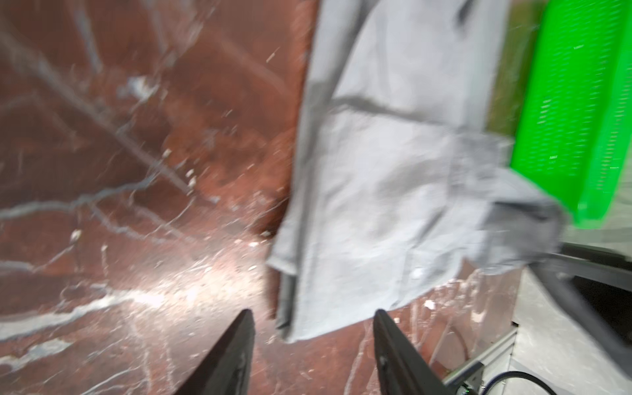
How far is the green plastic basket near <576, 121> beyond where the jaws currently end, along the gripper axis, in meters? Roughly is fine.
Roughly 0.25 m
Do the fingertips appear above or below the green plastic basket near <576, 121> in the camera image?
Below
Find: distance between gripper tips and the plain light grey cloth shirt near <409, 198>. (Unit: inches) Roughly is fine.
Roughly 5 in
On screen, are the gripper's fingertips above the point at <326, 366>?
Yes
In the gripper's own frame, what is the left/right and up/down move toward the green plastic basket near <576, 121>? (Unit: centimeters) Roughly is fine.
Right by 37 cm; up by 4 cm
